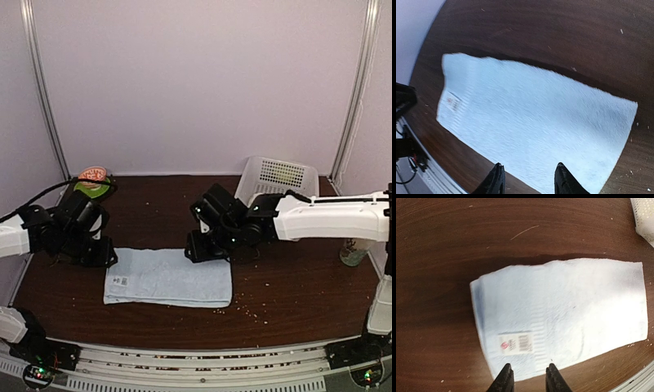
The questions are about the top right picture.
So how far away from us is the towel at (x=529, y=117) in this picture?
20.0 cm, roughly.
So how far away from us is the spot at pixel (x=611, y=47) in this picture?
17.3 cm, roughly.
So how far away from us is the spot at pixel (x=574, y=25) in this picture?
19.5 cm, roughly.
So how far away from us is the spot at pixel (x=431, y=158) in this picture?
28.5 cm, roughly.
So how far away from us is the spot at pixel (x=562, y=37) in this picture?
20.1 cm, roughly.
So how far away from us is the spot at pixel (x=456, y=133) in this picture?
25.0 cm, roughly.
